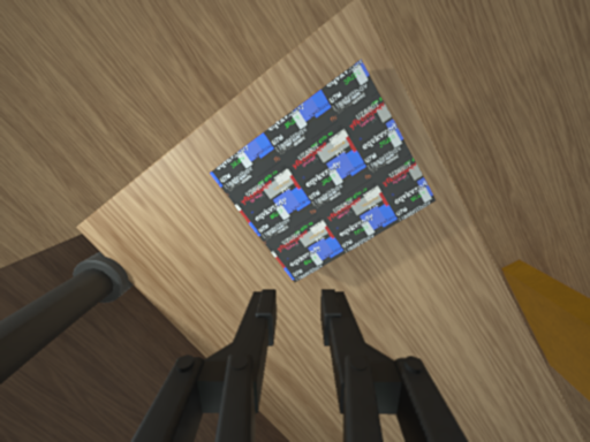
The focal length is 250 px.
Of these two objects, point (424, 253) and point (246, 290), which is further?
point (246, 290)

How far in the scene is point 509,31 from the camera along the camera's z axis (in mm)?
900

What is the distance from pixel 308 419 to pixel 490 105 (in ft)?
4.059

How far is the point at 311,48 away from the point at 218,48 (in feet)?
2.613

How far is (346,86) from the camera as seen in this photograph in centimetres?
29.9

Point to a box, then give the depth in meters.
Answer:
(326, 176), 0.333 meters

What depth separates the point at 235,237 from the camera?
1.430 feet

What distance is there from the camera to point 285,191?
0.341 metres

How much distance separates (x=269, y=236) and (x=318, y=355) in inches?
12.03

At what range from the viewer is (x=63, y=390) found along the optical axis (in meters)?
0.393

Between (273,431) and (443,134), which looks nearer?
(273,431)

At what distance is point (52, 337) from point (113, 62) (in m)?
1.073

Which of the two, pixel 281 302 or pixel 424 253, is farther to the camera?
pixel 281 302

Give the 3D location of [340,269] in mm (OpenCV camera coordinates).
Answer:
(82, 88, 449)

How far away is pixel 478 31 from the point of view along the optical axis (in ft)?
2.963

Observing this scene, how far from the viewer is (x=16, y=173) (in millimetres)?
1122

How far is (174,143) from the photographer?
1.059m

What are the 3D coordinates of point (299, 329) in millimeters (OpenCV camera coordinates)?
(8, 215, 493)
